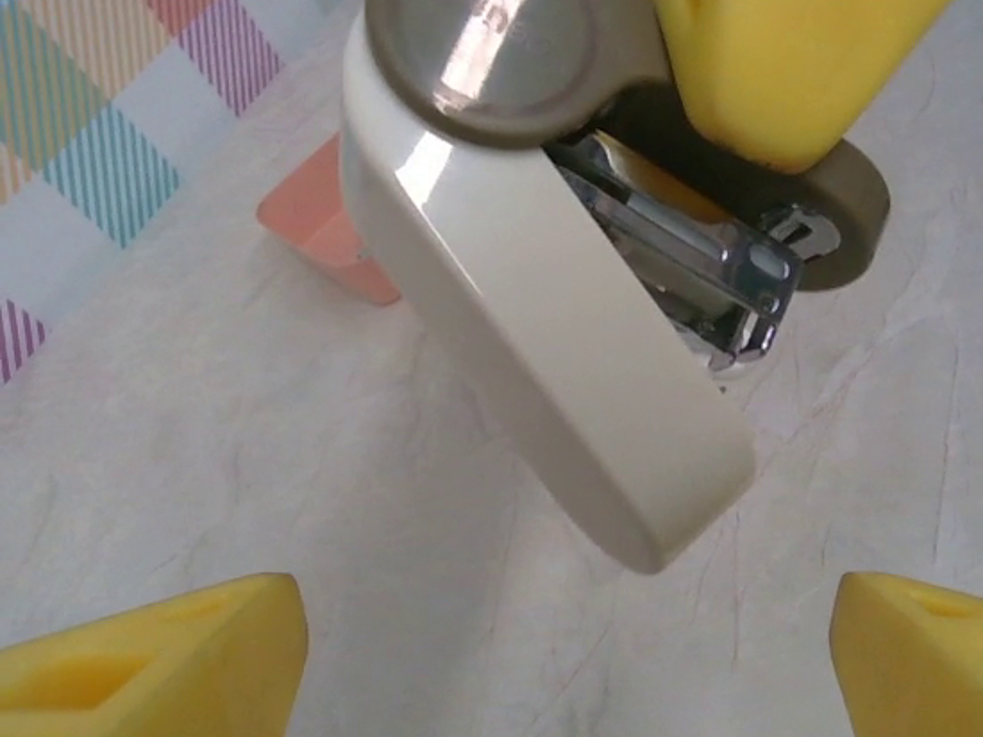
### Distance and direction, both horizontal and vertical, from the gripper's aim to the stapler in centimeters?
right 0.1 cm; up 5.4 cm

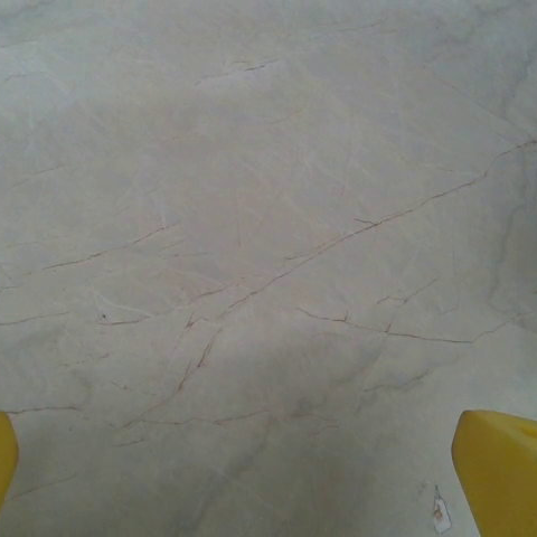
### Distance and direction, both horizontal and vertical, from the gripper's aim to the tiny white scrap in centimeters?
right 5.9 cm; down 4.4 cm

